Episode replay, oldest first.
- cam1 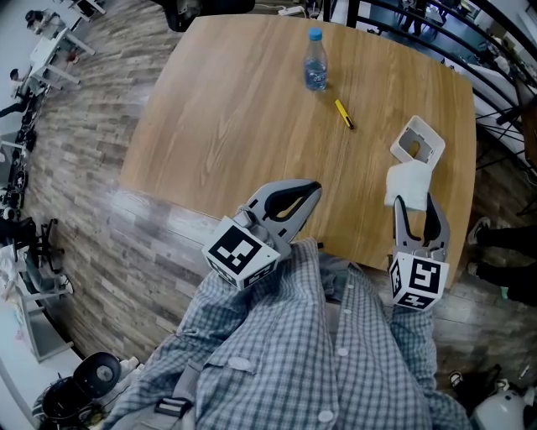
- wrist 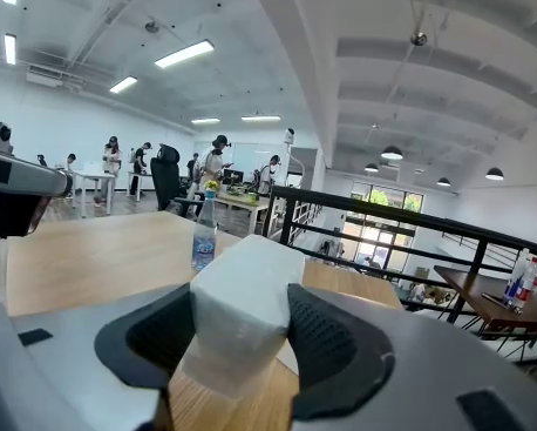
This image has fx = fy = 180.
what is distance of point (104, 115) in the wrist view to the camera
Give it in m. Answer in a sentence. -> It's roughly 3.30 m from the lens.
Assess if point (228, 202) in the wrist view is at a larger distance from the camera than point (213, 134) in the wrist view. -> no
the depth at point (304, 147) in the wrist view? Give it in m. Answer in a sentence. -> It's about 5.69 m away.
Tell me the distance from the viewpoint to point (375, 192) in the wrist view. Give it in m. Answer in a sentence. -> I'd estimate 5.79 m.
